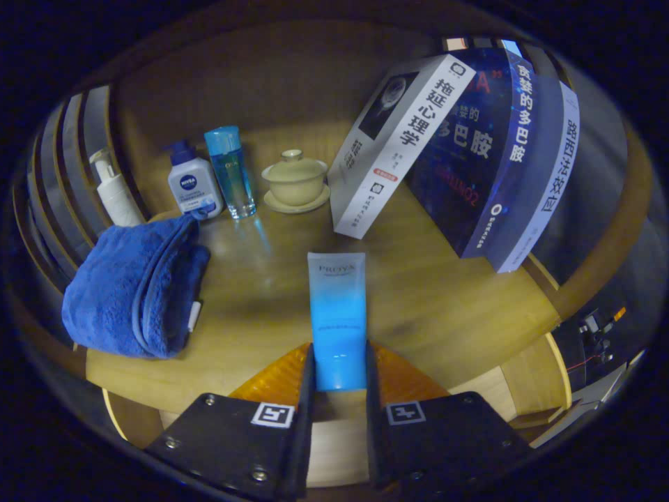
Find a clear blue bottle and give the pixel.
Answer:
[230,173]

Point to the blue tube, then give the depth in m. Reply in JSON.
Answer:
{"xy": [337, 317], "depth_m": 0.135}

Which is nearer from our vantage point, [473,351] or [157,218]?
[473,351]

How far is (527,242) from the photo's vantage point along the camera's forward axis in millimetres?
162

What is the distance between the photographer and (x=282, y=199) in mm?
261

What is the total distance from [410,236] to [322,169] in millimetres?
136

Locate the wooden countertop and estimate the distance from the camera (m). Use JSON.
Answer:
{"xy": [435, 307], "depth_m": 0.173}

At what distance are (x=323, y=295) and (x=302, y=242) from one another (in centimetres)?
11.6

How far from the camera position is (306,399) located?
2.95 inches

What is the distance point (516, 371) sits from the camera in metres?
0.11

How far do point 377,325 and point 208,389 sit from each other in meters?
0.14

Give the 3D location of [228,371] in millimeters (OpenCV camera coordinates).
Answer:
(-80, 101, 134)

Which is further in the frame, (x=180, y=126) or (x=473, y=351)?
(x=180, y=126)

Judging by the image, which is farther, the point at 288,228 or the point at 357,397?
the point at 288,228

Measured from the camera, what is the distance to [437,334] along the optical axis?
154 mm

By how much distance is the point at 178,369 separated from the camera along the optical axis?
0.13 metres

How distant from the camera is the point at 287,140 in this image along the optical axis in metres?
0.29

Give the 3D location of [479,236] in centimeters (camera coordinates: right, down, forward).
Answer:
(14.2, -1.8, 19.3)

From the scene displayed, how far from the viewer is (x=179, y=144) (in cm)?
20.0

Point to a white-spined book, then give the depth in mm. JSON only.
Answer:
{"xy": [396, 146], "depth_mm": 168}

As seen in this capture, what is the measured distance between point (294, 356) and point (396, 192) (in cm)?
29.7

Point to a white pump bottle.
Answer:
[116,192]

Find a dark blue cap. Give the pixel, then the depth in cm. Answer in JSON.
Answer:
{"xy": [183, 153], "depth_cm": 20.9}
